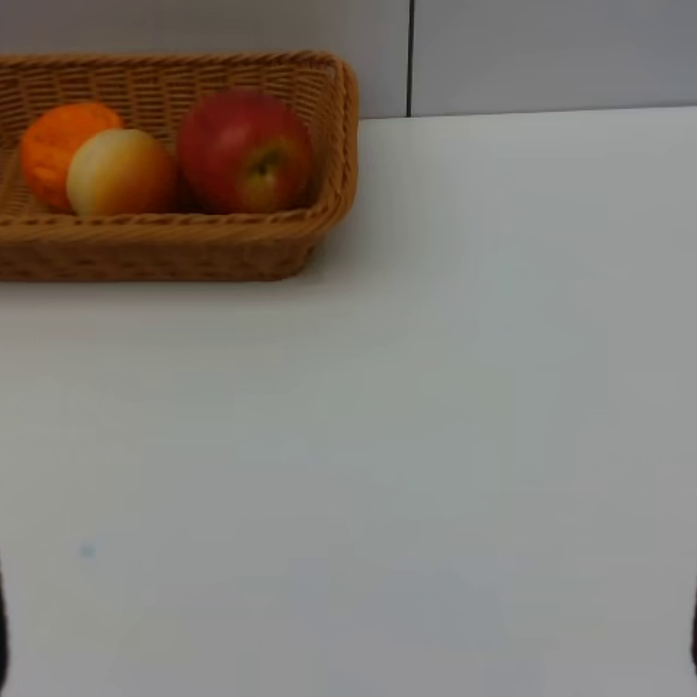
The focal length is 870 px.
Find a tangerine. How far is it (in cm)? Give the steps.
Location: (60, 143)
Edge pixels: (32, 191), (89, 102)
Apparent size = √((89 - 32)² + (191 - 102)²) = 106 px
Actual size ≈ 6.8 cm
Depth = focal length × actual size / apparent size = 870 × 6.8 / 106 = 55.8 cm
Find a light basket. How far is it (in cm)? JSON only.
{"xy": [111, 247], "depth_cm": 51.2}
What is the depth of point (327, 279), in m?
0.551
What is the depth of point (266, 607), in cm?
40.2
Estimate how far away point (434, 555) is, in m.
0.417
